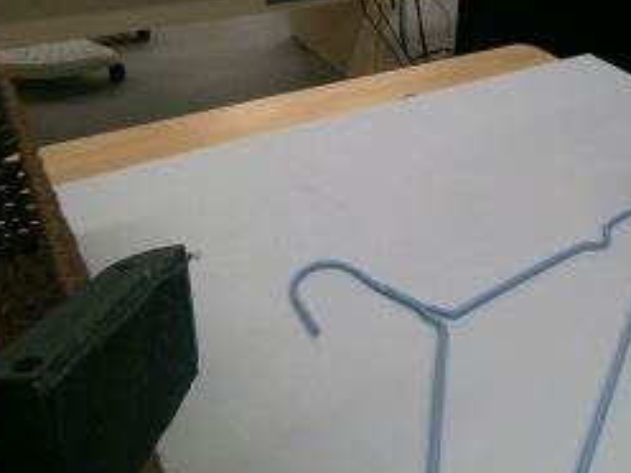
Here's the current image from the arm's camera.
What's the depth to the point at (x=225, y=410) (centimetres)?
29.0 centimetres
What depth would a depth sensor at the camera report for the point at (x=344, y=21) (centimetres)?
183.0 centimetres
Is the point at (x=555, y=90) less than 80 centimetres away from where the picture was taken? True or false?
true
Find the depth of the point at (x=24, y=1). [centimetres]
127.4 centimetres
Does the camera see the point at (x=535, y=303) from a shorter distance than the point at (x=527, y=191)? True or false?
true
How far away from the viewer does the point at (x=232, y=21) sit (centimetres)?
226.1 centimetres
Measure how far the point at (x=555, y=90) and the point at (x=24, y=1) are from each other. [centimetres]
118.4 centimetres
